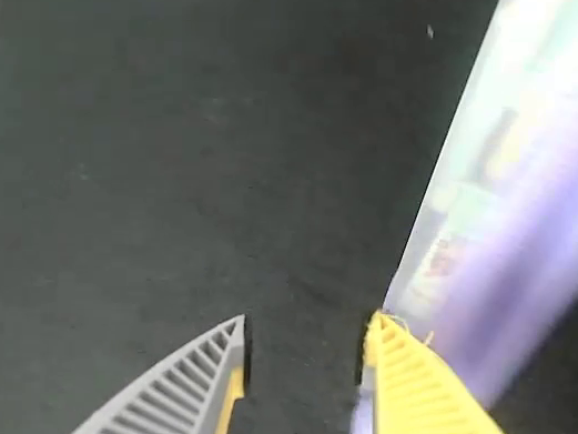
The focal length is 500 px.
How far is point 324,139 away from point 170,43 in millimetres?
105

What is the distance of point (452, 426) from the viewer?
9.4cm

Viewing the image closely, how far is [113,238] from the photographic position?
30.1 centimetres

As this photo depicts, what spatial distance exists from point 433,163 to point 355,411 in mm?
130

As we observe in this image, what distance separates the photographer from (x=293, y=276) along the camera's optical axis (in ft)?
0.874

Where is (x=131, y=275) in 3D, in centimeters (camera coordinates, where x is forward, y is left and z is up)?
(29.8, 9.4, -3.5)

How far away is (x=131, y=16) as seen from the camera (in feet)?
0.953

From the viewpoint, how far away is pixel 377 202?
25.1cm

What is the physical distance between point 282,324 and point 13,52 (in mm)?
241

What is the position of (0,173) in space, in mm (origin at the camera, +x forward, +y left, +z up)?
(327, 189, 28)

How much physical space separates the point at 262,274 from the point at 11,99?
0.201 m

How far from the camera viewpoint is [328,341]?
10.31 inches

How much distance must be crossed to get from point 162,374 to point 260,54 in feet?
0.654

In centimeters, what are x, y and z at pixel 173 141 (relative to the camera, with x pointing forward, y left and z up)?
(28.5, 6.6, 4.3)

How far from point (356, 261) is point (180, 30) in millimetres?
159

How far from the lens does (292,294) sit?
0.267m

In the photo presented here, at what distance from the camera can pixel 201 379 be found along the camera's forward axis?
11.0cm

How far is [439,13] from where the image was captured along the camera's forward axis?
23.8 cm
